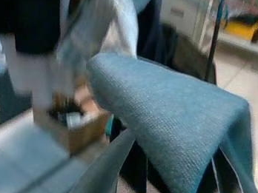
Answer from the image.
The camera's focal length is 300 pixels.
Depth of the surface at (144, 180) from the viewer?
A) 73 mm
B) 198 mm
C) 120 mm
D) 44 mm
A)
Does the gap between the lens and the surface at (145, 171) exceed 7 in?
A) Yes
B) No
B)
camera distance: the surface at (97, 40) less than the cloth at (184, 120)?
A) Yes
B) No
B)
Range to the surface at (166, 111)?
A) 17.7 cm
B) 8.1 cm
B)
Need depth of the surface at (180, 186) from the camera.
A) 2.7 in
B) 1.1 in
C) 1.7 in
A)
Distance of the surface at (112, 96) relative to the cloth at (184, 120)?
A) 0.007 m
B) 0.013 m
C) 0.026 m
C)
